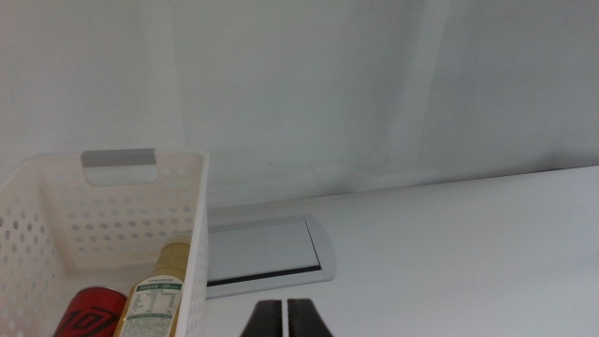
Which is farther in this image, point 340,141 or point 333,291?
point 340,141

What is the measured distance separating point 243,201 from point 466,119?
0.314 m

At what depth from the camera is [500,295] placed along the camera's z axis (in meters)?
0.427

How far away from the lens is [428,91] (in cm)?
52.3

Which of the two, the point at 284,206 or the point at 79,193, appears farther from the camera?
the point at 284,206

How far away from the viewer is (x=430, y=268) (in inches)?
17.98

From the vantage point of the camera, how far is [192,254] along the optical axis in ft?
0.999

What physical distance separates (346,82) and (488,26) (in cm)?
17.3

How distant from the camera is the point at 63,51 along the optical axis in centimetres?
41.0

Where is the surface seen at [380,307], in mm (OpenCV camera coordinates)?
(75, 134, 418)

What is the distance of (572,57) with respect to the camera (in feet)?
1.797

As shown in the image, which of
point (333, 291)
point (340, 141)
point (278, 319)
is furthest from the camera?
point (340, 141)

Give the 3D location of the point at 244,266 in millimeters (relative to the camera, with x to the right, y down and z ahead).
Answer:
(-65, 104, 464)

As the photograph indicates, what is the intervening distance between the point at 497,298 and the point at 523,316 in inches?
1.09

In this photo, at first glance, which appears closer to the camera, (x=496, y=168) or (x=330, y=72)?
(x=330, y=72)

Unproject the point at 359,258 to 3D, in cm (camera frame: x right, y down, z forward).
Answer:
(6.2, 9.7, 47.1)

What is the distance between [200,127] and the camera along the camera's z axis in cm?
48.1

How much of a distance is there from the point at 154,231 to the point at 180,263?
77 millimetres

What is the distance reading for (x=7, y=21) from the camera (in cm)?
38.4

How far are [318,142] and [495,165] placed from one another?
282mm

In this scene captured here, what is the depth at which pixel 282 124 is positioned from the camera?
505 mm

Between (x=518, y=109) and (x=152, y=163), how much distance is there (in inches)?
18.67

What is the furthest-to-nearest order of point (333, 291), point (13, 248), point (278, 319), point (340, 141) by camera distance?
point (340, 141) → point (333, 291) → point (13, 248) → point (278, 319)
